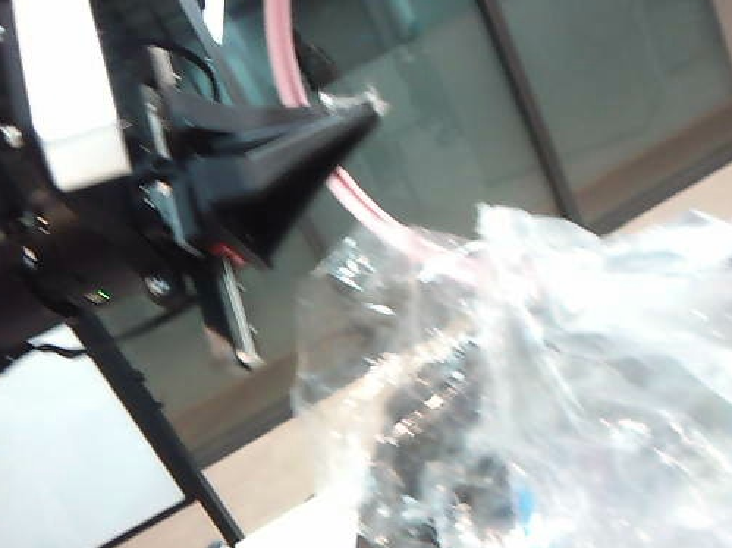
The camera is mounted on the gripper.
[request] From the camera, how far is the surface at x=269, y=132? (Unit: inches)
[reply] It's 10.9 inches away.
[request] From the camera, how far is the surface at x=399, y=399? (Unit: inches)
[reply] It's 7.5 inches away.
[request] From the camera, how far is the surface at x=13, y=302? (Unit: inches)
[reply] It's 10.9 inches away.
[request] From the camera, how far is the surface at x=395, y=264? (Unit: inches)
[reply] It's 7.2 inches away.
